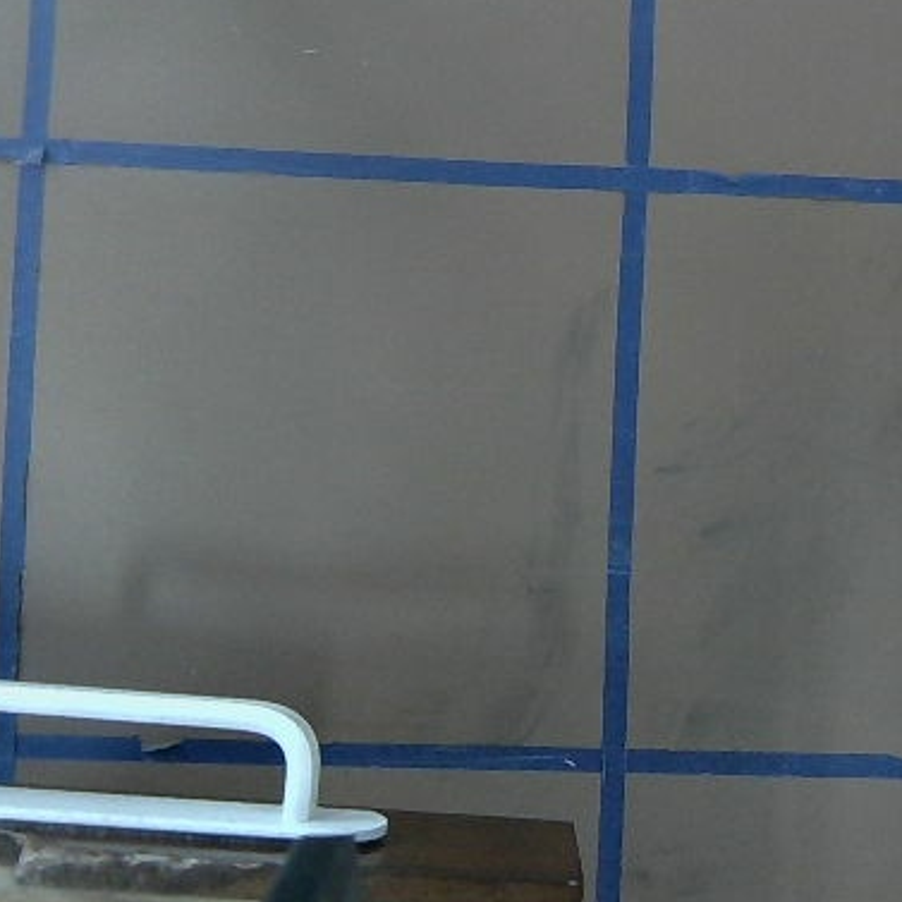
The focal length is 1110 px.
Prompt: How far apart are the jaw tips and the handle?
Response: 0.200 m

